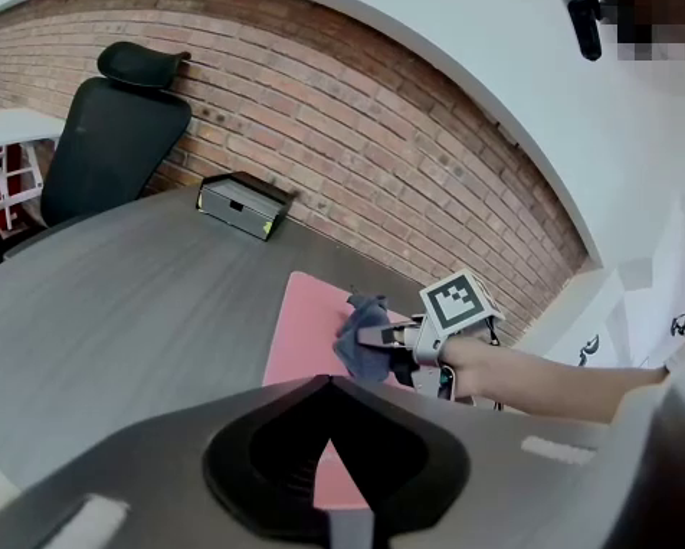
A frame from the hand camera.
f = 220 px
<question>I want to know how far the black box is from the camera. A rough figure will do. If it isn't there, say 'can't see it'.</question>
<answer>46 centimeters</answer>
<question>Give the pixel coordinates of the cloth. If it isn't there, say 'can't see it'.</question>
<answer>(366, 362)</answer>
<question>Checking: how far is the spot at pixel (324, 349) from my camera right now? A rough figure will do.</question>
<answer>32 centimeters</answer>
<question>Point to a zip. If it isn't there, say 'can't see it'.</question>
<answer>can't see it</answer>
